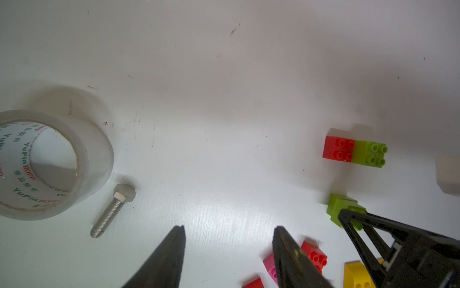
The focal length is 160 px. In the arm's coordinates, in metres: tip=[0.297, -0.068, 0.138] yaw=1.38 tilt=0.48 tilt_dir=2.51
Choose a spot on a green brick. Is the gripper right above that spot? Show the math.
Green brick: pixel (369, 151)
Where the gripper would land: (208, 179)
Gap right in the picture ≈ 0.220 m
Gap up in the picture ≈ 0.036 m
Picture right, in the arm's axes = (cos(yaw), sin(yaw)) = (cos(1.38), sin(1.38)) = (0.190, 0.982)
Picture up, in the arm's axes = (-sin(yaw), cos(yaw)) = (-0.982, 0.190)
Move = gap right × picture right + gap up × picture up = 0.220 × (0.190, 0.982) + 0.036 × (-0.982, 0.190) = (0.006, 0.223) m
Target = tip + move = (0.297, -0.068) + (0.006, 0.223) = (0.303, 0.155) m
Distance to move = √(0.006² + 0.223²) = 0.223 m
Lined up (within 0.02 m)? 0.223 ≥ 0.02, so no
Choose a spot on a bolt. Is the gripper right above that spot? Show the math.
Bolt: pixel (123, 191)
Where the gripper would land: (208, 179)
Gap right in the picture ≈ -0.101 m
Gap up in the picture ≈ -0.005 m
Picture right, in the arm's axes = (cos(yaw), sin(yaw)) = (cos(1.38), sin(1.38)) = (0.190, 0.982)
Picture up, in the arm's axes = (-sin(yaw), cos(yaw)) = (-0.982, 0.190)
Move = gap right × picture right + gap up × picture up = -0.101 × (0.190, 0.982) + (-0.005) × (-0.982, 0.190) = (-0.014, -0.100) m
Target = tip + move = (0.297, -0.068) + (-0.014, -0.100) = (0.283, -0.168) m
Distance to move = √((-0.014)² + (-0.100)²) = 0.101 m
Lined up (within 0.02 m)? 0.101 ≥ 0.02, so no
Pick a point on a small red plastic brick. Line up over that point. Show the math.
Small red plastic brick: pixel (339, 146)
Where the gripper would land: (208, 179)
Gap right in the picture ≈ 0.185 m
Gap up in the picture ≈ 0.042 m
Picture right, in the arm's axes = (cos(yaw), sin(yaw)) = (cos(1.38), sin(1.38)) = (0.190, 0.982)
Picture up, in the arm's axes = (-sin(yaw), cos(yaw)) = (-0.982, 0.190)
Move = gap right × picture right + gap up × picture up = 0.185 × (0.190, 0.982) + 0.042 × (-0.982, 0.190) = (-0.006, 0.190) m
Target = tip + move = (0.297, -0.068) + (-0.006, 0.190) = (0.291, 0.122) m
Distance to move = √((-0.006)² + 0.190²) = 0.190 m
Lined up to begin with (within 0.02 m)? 0.190 ≥ 0.02, so no
